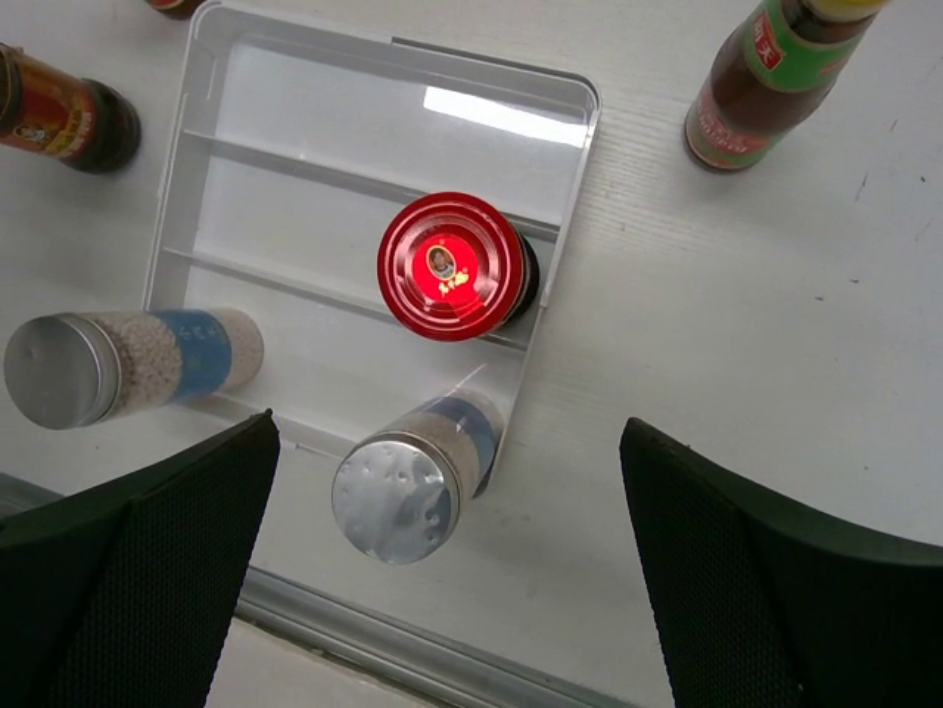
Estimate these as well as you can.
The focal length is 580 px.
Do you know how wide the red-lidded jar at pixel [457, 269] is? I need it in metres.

The physical width of the red-lidded jar at pixel [457, 269] comes out to 0.065 m.

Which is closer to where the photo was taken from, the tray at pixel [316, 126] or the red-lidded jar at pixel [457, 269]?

Between the tray at pixel [316, 126] and the red-lidded jar at pixel [457, 269], the one that comes first in depth is the red-lidded jar.

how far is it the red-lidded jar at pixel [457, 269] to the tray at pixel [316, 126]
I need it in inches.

Measured in 3D, the distance from the red-lidded jar at pixel [457, 269] to the tray at pixel [316, 126] is 8.5 in.

